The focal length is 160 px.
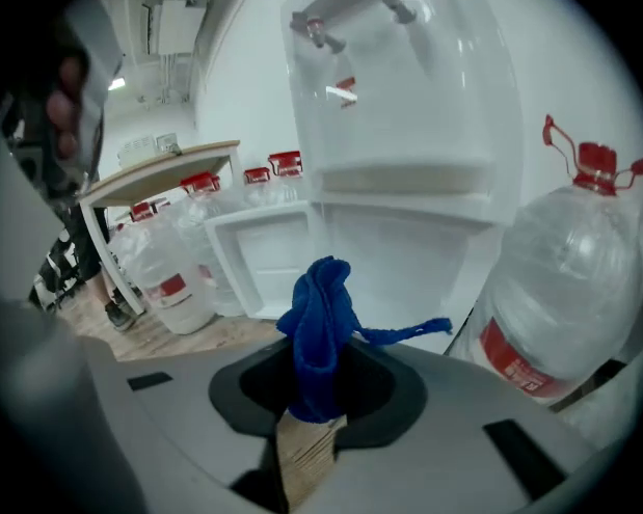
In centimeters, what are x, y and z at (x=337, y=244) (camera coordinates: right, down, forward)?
(3.3, -2.6, 32.8)

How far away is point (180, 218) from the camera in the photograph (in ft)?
1.252

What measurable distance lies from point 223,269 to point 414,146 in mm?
486

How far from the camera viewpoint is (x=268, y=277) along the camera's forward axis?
444 mm

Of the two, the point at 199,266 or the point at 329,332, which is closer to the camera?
the point at 329,332

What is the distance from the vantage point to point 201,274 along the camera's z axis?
18.82 inches

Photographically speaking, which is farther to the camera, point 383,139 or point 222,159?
point 222,159

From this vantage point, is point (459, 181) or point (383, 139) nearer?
point (459, 181)

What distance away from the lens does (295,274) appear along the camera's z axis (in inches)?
16.70

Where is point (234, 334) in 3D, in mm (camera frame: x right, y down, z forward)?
(-317, 284, 498)

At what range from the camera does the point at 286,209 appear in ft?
1.020

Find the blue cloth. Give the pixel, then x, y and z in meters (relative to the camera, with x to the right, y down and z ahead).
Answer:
(320, 323), at (-0.001, 0.041, 0.093)

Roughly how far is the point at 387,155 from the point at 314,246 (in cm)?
23.4

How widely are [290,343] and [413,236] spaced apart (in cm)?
20.6

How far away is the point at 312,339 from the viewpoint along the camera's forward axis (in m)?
0.088

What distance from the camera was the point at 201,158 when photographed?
560mm

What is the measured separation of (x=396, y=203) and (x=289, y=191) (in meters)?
0.384

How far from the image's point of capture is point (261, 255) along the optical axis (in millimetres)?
408
